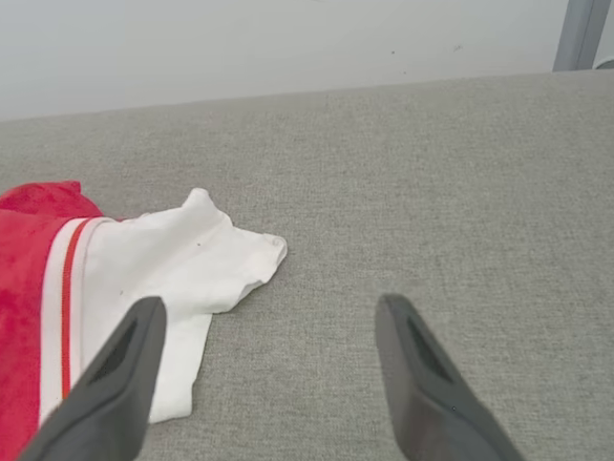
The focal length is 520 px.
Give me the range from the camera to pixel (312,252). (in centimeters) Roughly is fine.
27 cm
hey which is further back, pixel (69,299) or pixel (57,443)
Pixel (69,299)
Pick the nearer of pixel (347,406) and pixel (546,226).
Pixel (347,406)
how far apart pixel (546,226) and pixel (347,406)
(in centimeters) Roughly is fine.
14 cm
